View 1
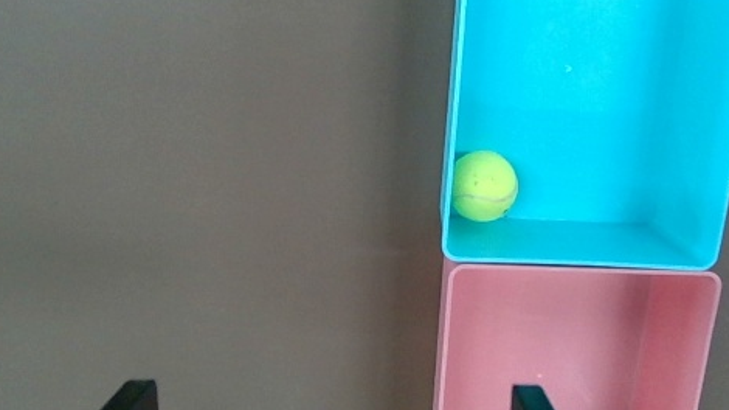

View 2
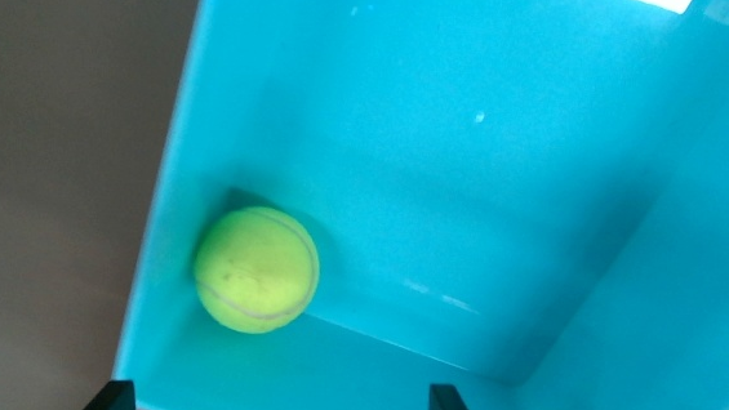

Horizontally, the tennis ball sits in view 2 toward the left.
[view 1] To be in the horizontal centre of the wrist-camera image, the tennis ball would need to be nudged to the left.
